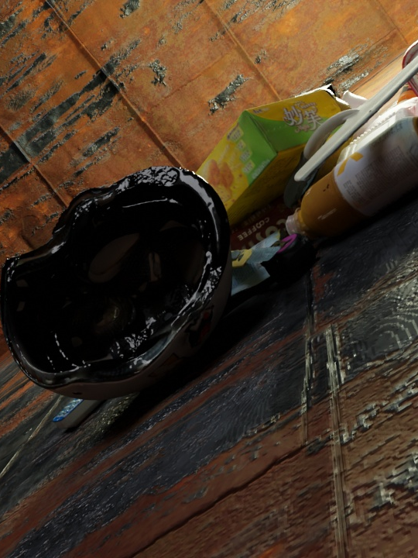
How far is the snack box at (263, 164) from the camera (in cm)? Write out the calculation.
Edge pixels: (332, 89), (228, 220)
Real span ≈ 21.7 cm
Span in the image = sqrt((332 - 228)^2 + (220 - 89)^2) = 167 px
Focal length ≈ 710 px
Distance from the camera = focal length * real span / span in the image = 710 * 21.7 / 167 = 92.3 cm
